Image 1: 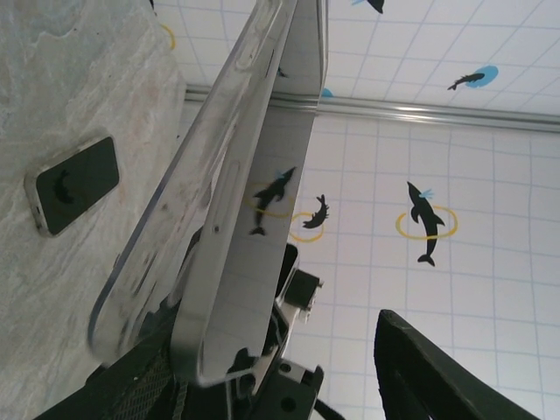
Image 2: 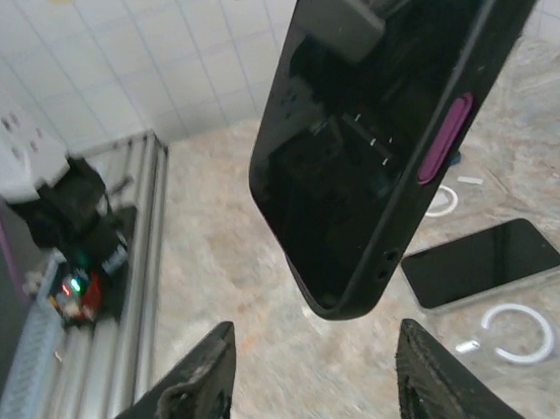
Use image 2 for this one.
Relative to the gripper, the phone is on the right.
